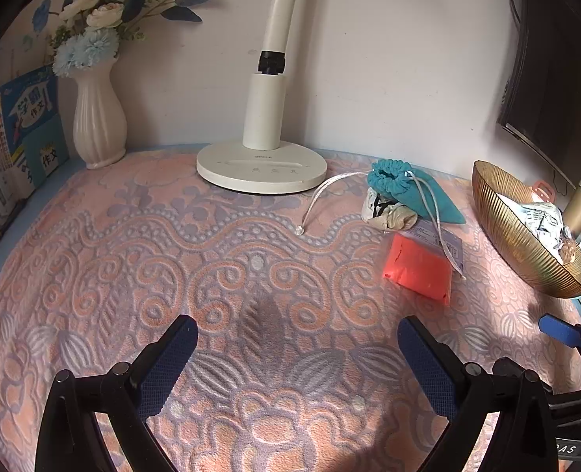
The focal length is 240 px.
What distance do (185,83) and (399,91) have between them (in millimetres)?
341

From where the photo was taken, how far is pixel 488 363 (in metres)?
0.12

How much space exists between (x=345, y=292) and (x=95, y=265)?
198 millimetres

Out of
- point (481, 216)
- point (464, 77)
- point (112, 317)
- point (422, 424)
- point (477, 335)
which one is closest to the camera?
point (422, 424)

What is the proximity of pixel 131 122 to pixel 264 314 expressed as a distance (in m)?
0.39

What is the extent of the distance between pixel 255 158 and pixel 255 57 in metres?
0.17

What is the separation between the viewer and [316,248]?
0.646 feet

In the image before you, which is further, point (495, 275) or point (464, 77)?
point (464, 77)

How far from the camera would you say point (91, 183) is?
22.9 cm

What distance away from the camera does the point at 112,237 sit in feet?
0.56

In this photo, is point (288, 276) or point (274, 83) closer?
point (288, 276)

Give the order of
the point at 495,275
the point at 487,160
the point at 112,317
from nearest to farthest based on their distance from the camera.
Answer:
the point at 112,317 < the point at 495,275 < the point at 487,160

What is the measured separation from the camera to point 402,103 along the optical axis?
1.104 feet

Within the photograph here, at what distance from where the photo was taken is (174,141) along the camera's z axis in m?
0.35

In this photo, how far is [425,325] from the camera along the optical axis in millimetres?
152

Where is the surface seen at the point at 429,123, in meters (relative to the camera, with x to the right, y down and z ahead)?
(0.254, -0.212, 0.358)

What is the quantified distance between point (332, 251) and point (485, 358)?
164mm

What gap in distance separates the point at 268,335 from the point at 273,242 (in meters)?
0.08

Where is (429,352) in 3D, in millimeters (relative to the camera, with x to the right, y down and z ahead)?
(51, 43, 72)

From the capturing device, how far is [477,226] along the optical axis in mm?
264

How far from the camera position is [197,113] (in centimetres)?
33.0

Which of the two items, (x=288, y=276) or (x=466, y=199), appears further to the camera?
(x=466, y=199)

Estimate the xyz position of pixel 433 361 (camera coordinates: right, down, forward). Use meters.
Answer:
(0.051, 0.045, 0.067)
